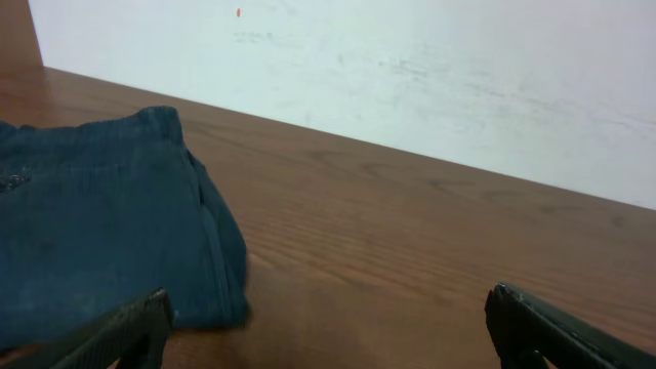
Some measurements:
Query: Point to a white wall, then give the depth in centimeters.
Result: (409,73), 54.7 cm
